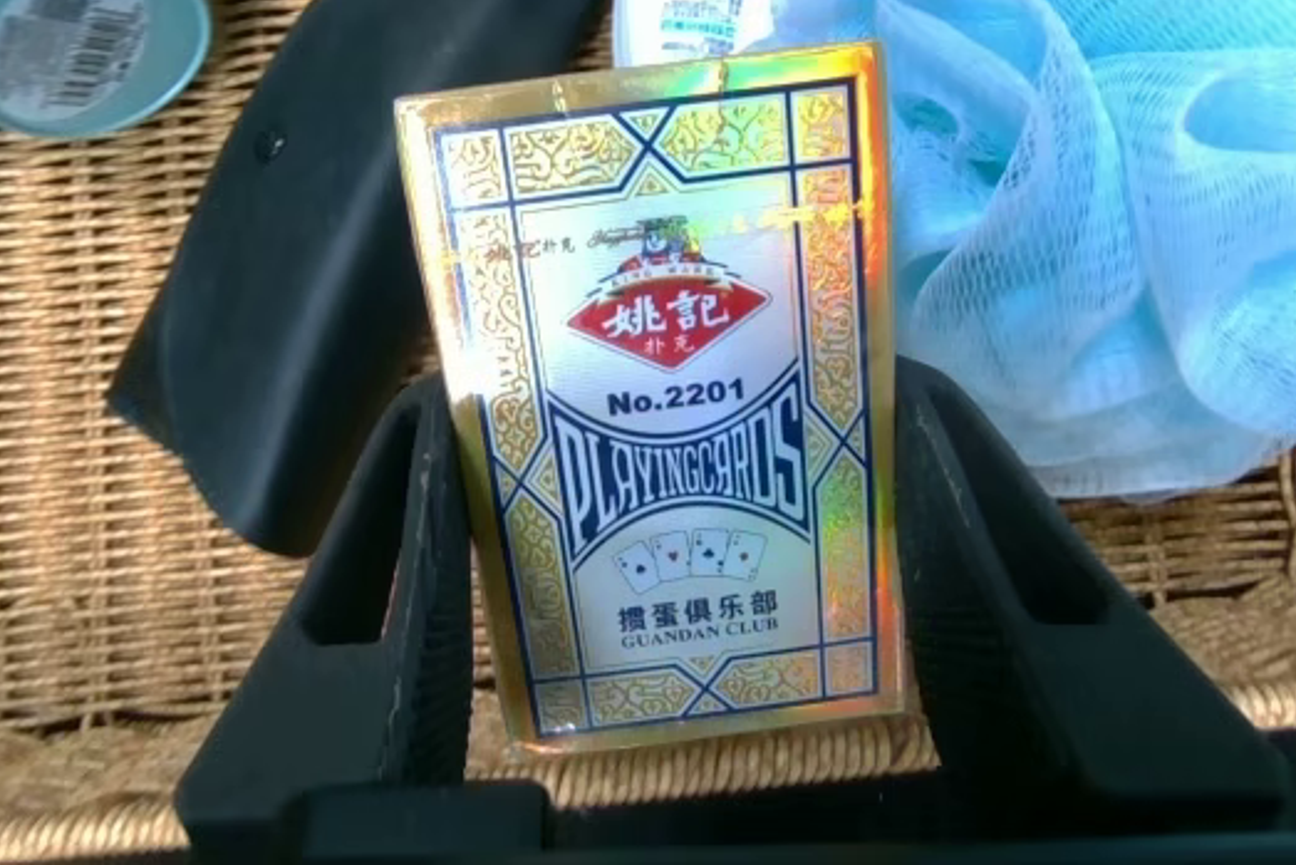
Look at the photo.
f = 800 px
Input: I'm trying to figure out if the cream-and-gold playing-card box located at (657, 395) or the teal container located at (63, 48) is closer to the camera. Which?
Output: The cream-and-gold playing-card box.
